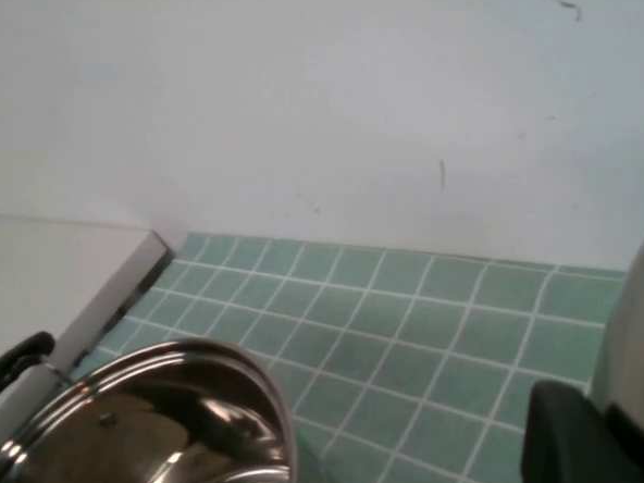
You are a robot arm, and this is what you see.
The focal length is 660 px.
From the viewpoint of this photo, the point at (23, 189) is 91.0 centimetres away.
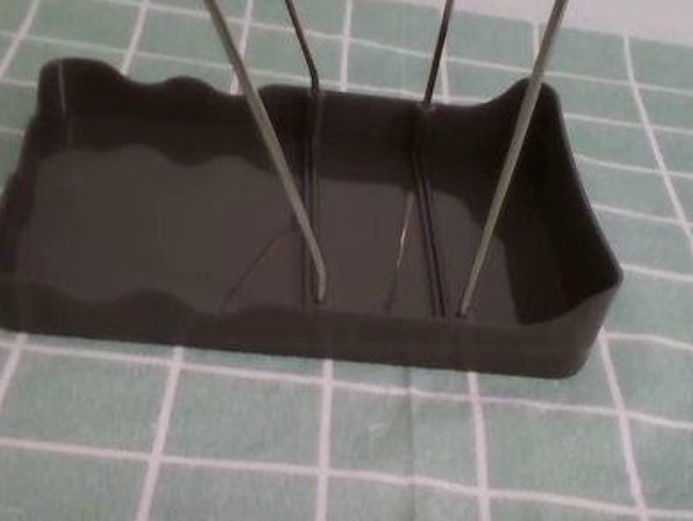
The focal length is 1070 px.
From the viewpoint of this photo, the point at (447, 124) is 45.9 centimetres away.
